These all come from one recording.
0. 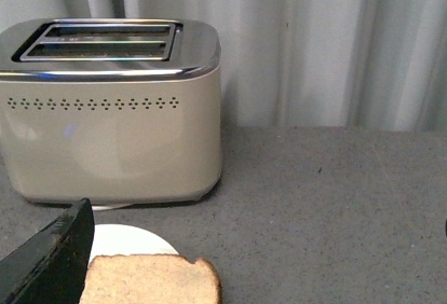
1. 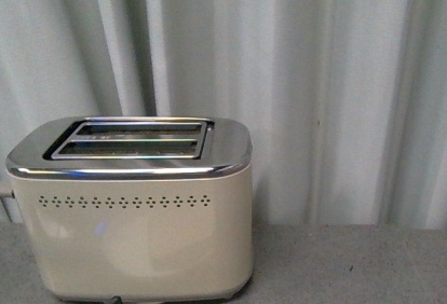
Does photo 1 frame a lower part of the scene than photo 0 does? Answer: no
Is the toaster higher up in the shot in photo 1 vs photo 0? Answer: no
